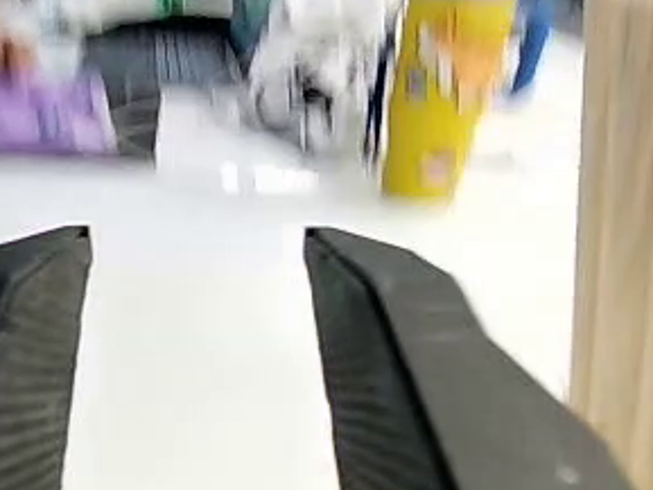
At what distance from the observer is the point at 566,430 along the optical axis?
2.53 inches

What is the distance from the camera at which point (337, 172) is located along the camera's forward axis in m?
0.69

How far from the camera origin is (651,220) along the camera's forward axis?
0.19m

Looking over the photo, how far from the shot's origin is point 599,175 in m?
0.20

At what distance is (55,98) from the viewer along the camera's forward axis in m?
0.63

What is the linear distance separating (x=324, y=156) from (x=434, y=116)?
15.6 centimetres

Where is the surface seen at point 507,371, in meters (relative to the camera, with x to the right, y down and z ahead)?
(0.016, 0.011, 0.067)

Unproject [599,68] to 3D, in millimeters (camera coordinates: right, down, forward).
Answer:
(67, -45, 187)

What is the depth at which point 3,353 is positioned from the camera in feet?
0.20

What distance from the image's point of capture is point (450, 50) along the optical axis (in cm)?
56.6

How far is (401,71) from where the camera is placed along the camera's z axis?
60.1cm

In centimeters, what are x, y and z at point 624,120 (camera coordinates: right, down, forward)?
(7.2, -3.1, 18.7)

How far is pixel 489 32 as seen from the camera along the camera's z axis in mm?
560
